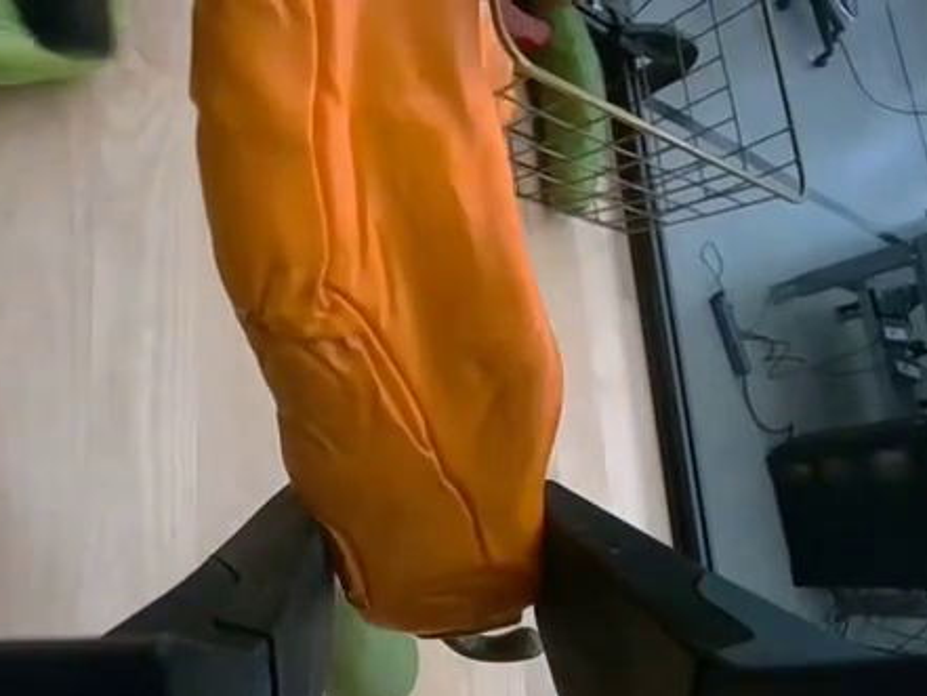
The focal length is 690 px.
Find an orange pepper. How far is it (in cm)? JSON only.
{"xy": [362, 213], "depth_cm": 6.7}
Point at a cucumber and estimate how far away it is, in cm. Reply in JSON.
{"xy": [568, 59], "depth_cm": 43.0}
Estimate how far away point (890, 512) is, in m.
2.066
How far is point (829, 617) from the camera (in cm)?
228.4
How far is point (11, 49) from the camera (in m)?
0.253
